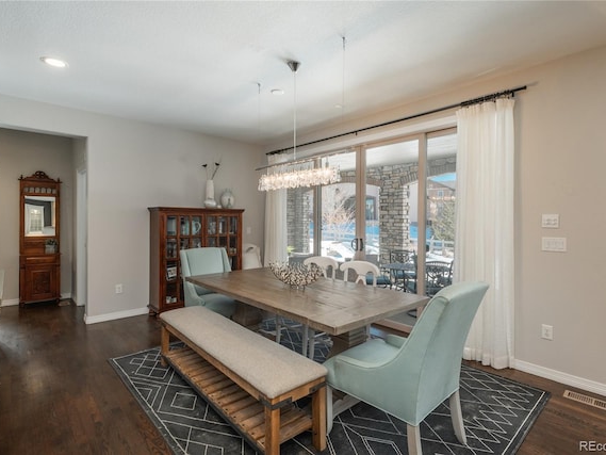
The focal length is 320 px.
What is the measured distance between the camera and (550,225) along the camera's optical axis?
2.63 metres

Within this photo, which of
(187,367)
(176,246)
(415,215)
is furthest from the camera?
(176,246)

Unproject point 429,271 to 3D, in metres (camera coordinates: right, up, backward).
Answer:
(1.40, -0.48, -3.54)

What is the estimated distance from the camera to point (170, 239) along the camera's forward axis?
4.29 m

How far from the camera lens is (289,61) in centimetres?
269

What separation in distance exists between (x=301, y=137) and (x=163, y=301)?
308 cm

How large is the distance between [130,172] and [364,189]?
3088mm

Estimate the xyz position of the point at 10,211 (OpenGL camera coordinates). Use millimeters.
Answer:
(-4197, 228, -4706)

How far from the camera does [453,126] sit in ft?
10.8

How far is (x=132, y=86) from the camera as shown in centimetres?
323

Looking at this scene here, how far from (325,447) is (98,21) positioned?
3.00 m

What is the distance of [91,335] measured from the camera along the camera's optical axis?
358cm

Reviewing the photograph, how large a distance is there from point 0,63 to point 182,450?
11.0ft

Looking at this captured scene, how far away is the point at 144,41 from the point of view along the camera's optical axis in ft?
7.84

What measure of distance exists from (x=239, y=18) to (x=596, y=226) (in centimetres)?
298

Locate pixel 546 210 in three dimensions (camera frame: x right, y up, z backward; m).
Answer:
(2.02, 0.14, -2.64)

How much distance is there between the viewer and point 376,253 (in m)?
4.05

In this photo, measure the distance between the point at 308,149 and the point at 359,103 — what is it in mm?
1359

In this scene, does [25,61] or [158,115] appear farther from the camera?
[158,115]

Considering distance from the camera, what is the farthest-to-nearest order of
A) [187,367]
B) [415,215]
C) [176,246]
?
[176,246]
[415,215]
[187,367]

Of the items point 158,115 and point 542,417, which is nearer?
point 542,417

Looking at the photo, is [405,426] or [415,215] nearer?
[405,426]

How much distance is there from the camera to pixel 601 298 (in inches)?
94.0
